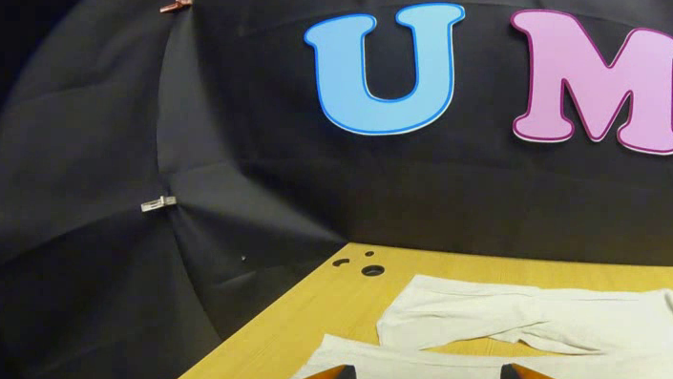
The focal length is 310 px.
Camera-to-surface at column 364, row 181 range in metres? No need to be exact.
0.71 m
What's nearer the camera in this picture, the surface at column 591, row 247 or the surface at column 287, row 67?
the surface at column 591, row 247
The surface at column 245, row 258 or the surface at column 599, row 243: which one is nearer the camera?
the surface at column 599, row 243
